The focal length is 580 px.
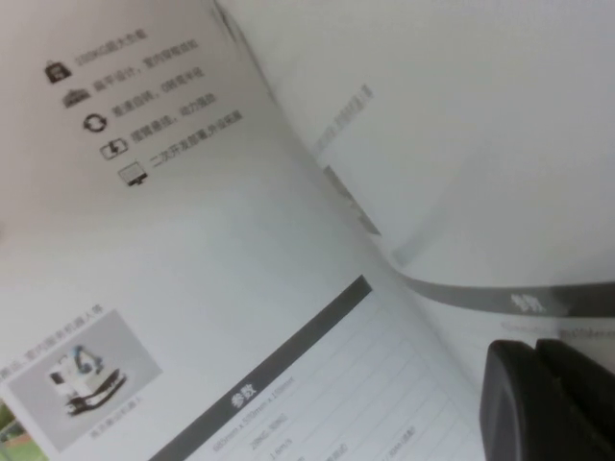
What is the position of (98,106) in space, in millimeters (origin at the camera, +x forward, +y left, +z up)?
(204, 72, 46)

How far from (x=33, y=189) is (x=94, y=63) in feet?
0.169

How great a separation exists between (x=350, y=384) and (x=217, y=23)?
155mm

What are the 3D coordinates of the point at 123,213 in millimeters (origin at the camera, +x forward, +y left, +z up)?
(199, 62, 8)

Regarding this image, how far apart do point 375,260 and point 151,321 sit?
9.6 cm

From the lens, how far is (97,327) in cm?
18.9

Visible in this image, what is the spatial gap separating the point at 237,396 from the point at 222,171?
8.2cm

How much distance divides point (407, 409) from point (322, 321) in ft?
0.162

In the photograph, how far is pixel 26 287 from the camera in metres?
0.183

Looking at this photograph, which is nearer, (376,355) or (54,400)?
(54,400)

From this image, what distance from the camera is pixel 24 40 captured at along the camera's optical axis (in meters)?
0.199

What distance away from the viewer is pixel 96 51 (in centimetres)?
20.9

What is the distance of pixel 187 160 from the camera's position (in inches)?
8.40

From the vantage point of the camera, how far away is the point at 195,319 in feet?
0.659

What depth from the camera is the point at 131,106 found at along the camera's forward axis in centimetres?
20.9

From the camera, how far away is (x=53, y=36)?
0.669 feet

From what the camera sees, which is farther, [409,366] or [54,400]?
[409,366]

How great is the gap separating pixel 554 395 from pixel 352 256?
0.494 ft

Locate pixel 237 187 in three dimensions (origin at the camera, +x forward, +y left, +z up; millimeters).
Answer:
(220, 25, 19)

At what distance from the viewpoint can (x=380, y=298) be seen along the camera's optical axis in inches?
9.33
